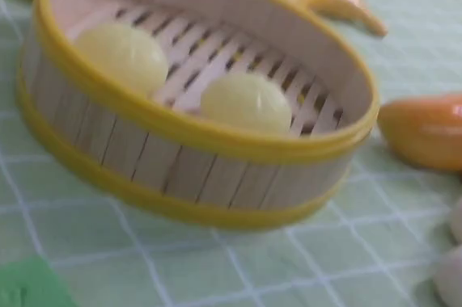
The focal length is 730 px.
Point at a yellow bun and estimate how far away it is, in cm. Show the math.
Pixel: (117, 48)
Endpoints: (85, 30), (166, 76)
Apparent size = sqrt((166 - 85)^2 + (76 - 30)^2) = 93 px
Actual size: about 5.2 cm
Distance = focal length * actual size / apparent size = 730 * 5.2 / 93 = 40.8 cm
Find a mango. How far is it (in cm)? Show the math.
Pixel: (441, 129)
Endpoints: (448, 94), (455, 171)
Apparent size = sqrt((455 - 448)^2 + (171 - 94)^2) = 77 px
Actual size: about 5.9 cm
Distance = focal length * actual size / apparent size = 730 * 5.9 / 77 = 55.9 cm
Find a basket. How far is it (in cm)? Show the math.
Pixel: (210, 174)
Endpoints: (29, 34), (353, 152)
Apparent size = sqrt((353 - 29)^2 + (152 - 34)^2) = 345 px
Actual size: about 19.4 cm
Distance = focal length * actual size / apparent size = 730 * 19.4 / 345 = 41.0 cm
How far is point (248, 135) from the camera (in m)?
0.369
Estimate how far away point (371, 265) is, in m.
0.445
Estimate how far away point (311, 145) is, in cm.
39.3
